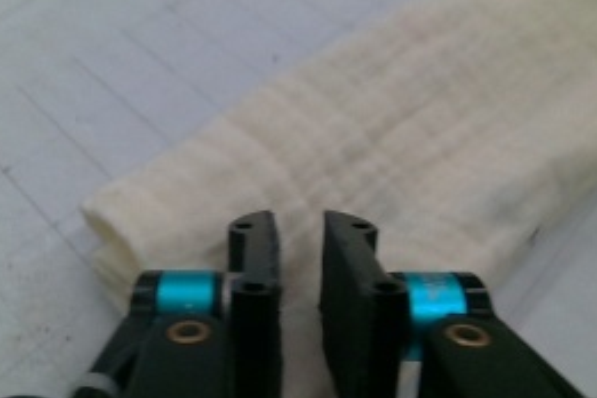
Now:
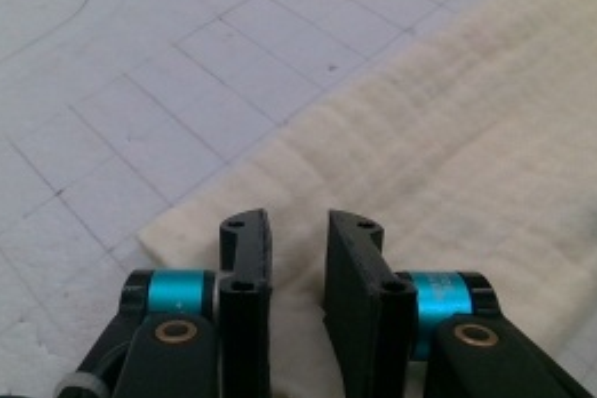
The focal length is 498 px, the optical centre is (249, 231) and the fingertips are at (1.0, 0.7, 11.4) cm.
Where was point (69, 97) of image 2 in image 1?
[19, 78]
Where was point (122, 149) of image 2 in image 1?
[70, 130]
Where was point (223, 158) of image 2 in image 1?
[168, 140]
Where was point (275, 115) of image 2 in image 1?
[219, 101]
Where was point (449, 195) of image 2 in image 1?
[384, 169]
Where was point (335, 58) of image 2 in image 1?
[279, 48]
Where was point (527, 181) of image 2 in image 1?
[448, 165]
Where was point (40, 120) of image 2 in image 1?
out of view
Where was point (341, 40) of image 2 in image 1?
[286, 31]
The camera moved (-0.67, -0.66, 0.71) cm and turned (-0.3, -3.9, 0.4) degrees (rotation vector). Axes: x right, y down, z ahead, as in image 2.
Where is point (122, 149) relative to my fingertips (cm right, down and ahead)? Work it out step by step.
In image 1: (70, 130)
Lens distortion: small
With the camera's turn undone = (70, 130) rotated by (0.3, 3.9, -0.4) degrees = (107, 131)
Parallax in y = 131 - 149 = -18 px
Pixels from centre = 131 - 231 = -100 px
Depth = (focal length * move down - pixels from centre * move ahead) / parallax = (498 * (-0.66) - (-100) * 0.71) / (-18) = (-328.68 - (-71)) / (-18) = -257.68 / (-18) = 14.3 cm
Right of the camera = (x - centre x) * depth / focal length = (122 - 249) * 14.3 / 498 = -3.6 cm
Down from the camera = (y - centre y) * depth / focal length = (149 - 231) * 14.3 / 498 = -2.4 cm
From the fingertips = (right, down, depth) - fingertips = (-3.6, -2.4, 14.3) - (1.0, 0.7, 11.4) = (-4.6, -3.1, 2.9) cm
Would closing now pinch that exact spot? no
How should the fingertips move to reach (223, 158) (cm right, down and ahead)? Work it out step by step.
In image 1: (168, 140)
Lens distortion: small
With the camera's turn undone = (168, 140) rotated by (0.3, 3.9, -0.4) degrees = (202, 139)
Parallax in x = 202 - 223 = -21 px
Pixels from centre = 202 - 249 = -47 px
Depth = (focal length * move right - pixels from centre * move ahead) / parallax = (498 * (-0.67) - (-47) * 0.71) / (-21) = (-333.66 - (-33.37)) / (-21) = -300.29 / (-21) = 14.3 cm
Right of the camera = (x - centre x) * depth / focal length = (223 - 249) * 14.3 / 498 = -0.7 cm
Down from the camera = (y - centre y) * depth / focal length = (158 - 231) * 14.3 / 498 = -2.1 cm
From the fingertips = (right, down, depth) - fingertips = (-0.7, -2.1, 14.3) - (1.0, 0.7, 11.4) = (-1.7, -2.8, 2.9) cm
Would closing now pinch that exact spot? no
